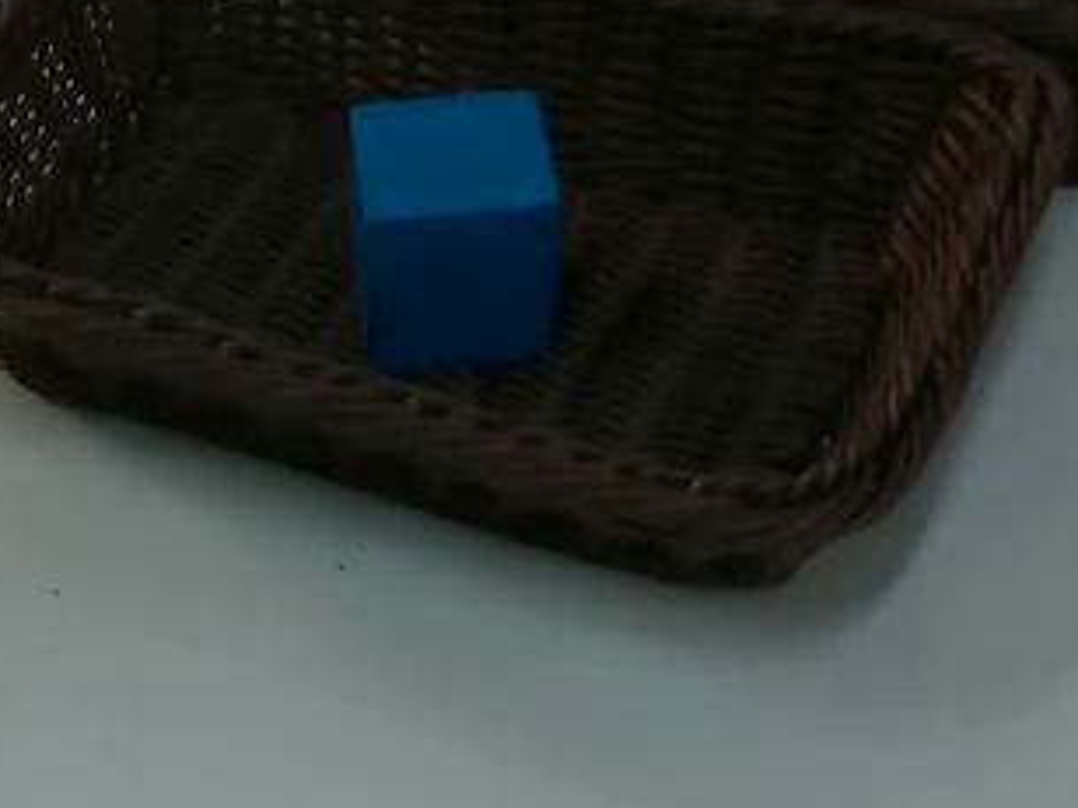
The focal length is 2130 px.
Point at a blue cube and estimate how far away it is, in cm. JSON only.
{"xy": [460, 225], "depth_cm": 52.8}
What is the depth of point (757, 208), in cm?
59.3
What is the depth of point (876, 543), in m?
0.53
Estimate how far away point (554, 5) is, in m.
0.60
